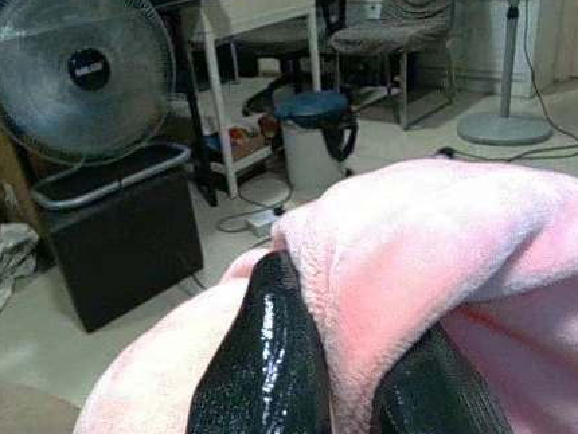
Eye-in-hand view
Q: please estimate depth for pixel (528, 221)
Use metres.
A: about 0.080 m
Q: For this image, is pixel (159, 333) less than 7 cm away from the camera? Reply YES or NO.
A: NO
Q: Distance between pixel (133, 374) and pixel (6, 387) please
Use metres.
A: about 0.724 m
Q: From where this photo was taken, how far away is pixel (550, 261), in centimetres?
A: about 8.1 cm
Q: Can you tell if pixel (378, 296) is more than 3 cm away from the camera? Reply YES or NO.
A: YES
